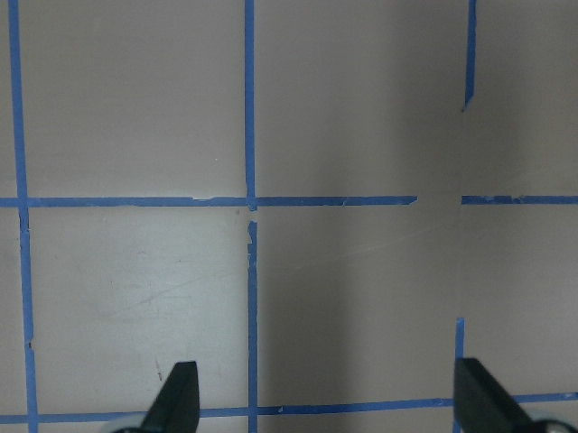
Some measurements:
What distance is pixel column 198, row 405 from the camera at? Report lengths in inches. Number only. 5.7
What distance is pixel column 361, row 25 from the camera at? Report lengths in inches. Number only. 17.8
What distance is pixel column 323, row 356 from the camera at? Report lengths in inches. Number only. 18.8
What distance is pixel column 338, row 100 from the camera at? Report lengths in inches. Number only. 18.0
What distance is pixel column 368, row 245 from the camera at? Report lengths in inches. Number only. 18.6
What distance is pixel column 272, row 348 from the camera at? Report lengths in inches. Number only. 18.6
